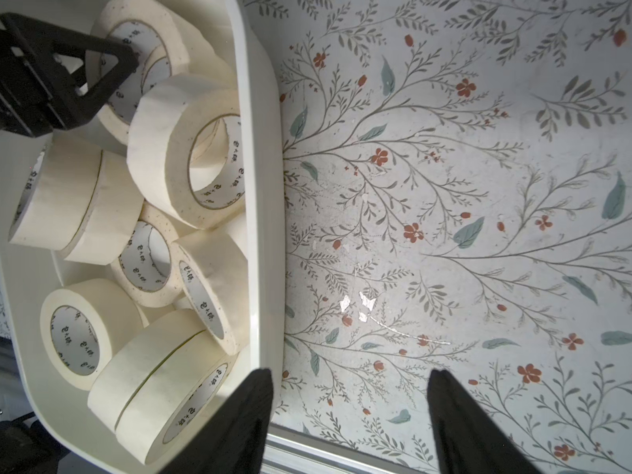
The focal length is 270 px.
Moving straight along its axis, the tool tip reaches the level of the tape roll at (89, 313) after 15.9 cm.
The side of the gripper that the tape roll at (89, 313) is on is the left.
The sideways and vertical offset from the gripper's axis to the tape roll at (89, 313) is 29.0 cm left and 11.6 cm down.
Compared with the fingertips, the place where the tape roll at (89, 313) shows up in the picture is higher.
